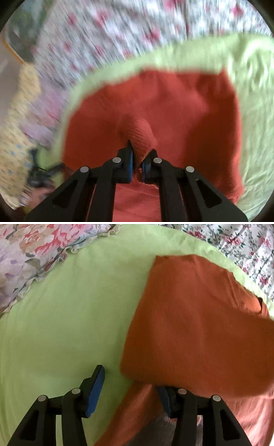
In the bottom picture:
Question: Of the two, pixel <136, 414> and pixel <195, 333>, which is closest to the camera? Answer in JSON.
Answer: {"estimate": "pixel <136, 414>"}

Question: Give the depth of pixel <84, 271> relative to the camera. Use meters. Answer in JSON.
Answer: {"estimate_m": 0.170}

Question: Estimate the distance between the camera and the orange sweater at <200, 322>. Use meters. Answer in JSON.
Answer: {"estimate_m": 0.129}

Question: Pixel <182, 394> — depth in meters? Answer in JSON.
Answer: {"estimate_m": 0.074}

Question: which one closer to camera, pixel <83, 375> or pixel <143, 288>? Answer in JSON.
Answer: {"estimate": "pixel <83, 375>"}

Question: How distant is the orange sweater at <200, 322> from pixel <126, 264> in meters? Answer in JSON.
Answer: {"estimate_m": 0.147}

Question: How far does the camera sit from pixel <126, 264> in meters? Answer in JSON.
Answer: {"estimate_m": 0.181}

